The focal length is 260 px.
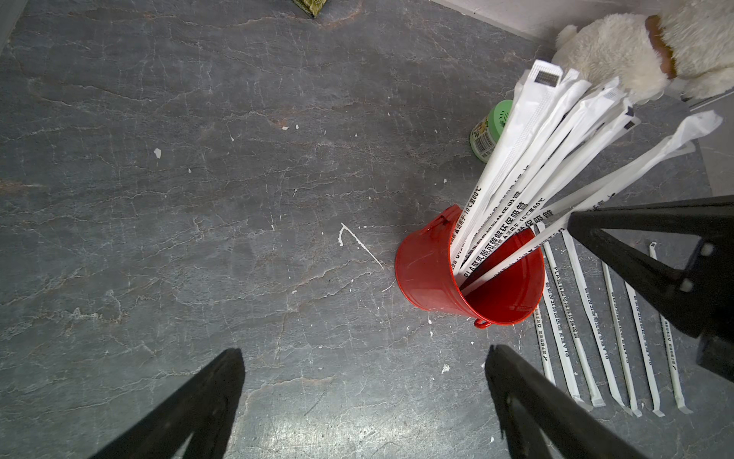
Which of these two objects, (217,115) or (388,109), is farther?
(388,109)

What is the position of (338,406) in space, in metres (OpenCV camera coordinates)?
(-0.028, 0.174, 0.256)

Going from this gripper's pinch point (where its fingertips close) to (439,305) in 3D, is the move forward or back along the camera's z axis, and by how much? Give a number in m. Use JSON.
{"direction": "forward", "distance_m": 0.148}

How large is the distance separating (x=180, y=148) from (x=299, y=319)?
207 millimetres

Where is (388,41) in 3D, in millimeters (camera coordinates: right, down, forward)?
(32, -243, 375)

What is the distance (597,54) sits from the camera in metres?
0.382

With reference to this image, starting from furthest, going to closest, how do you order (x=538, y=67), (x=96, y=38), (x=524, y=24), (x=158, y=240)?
(x=524, y=24), (x=96, y=38), (x=158, y=240), (x=538, y=67)

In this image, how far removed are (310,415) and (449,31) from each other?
1.714 feet

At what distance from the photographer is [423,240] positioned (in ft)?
0.801

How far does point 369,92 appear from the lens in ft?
1.139

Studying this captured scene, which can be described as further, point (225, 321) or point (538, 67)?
point (225, 321)

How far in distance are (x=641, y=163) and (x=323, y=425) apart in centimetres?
32.1

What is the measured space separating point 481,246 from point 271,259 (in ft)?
0.677

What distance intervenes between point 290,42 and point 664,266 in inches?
16.29

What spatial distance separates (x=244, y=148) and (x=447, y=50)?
1.101ft

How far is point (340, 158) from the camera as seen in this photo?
31.5 cm

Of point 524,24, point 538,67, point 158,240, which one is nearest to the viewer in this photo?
point 538,67

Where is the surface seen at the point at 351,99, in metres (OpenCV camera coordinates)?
(-0.019, -0.147, 0.338)

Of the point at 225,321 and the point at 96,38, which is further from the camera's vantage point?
the point at 96,38

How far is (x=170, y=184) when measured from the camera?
26.0cm

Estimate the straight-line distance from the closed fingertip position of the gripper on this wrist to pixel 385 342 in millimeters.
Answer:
202

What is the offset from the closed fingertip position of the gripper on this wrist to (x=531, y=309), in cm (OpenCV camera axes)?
(13.0, 1.6, 10.7)

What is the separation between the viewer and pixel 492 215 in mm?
205

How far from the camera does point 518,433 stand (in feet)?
0.269

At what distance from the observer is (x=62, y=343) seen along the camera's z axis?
0.698ft

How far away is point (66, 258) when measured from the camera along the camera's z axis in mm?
225

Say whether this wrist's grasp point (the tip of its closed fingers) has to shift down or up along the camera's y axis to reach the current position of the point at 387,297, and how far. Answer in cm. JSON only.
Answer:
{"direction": "down", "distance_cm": 3.2}
